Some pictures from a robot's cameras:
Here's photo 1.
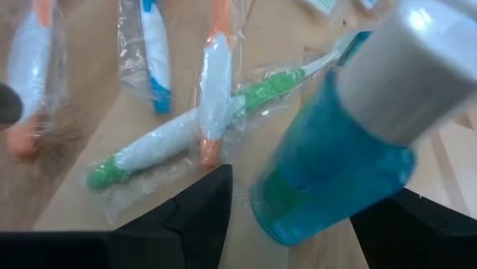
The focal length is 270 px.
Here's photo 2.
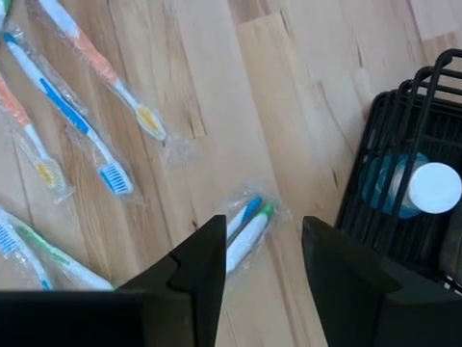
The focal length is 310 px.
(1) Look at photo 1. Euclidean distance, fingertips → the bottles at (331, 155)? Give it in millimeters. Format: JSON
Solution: {"estimate_mm": 49}
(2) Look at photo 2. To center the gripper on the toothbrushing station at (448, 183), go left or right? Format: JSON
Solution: {"estimate": "right"}
